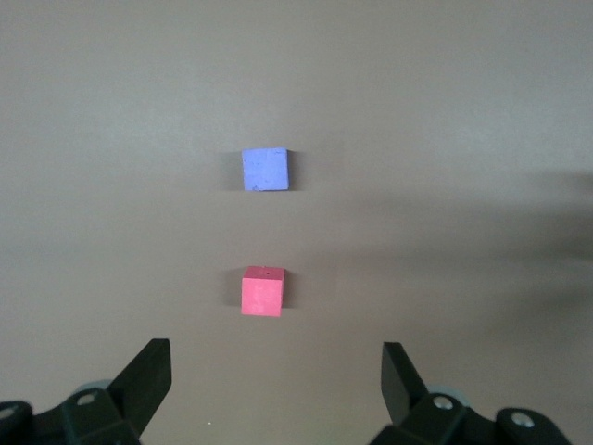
- How far is the spot at [575, 387] from me, looking through this camera? No need to be exact.
- 627mm
- From the camera, how far is the spot at [522, 205]? No need to be exact.
- 571mm
- Tell me the distance from the viewpoint to the spot at [226, 25]. No need to be exact.
- 527mm
- Give an estimate of the distance between the spot at [522, 205] and the spot at [372, 44]. No need to be exact.
- 346mm
- Camera distance of the spot at [476, 226]? No need to be exact.
- 578mm
- The spot at [226, 25] to the spot at [160, 69], how far? No need to be exact.
- 119mm
- depth of the spot at [160, 69]
No need to be exact.
- 539mm
